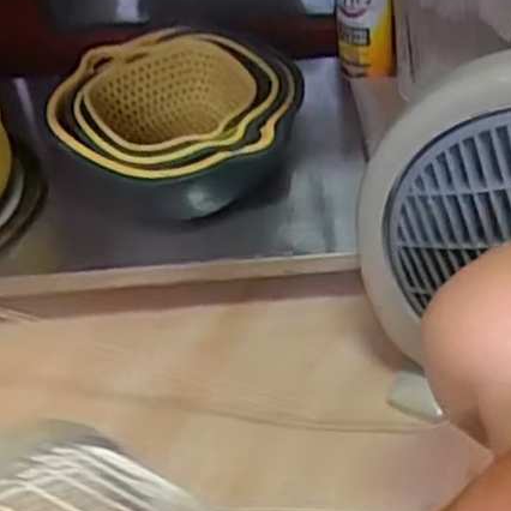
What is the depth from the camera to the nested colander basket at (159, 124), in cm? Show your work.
Edge pixels: (45, 108), (301, 108)
Real size across the view ≈ 26.8 cm
Apparent size = 301 - 45 = 256 px
Focal length ≈ 820 px
Distance from the camera = focal length * real size / apparent size = 820 * 26.8 / 256 = 85.8 cm
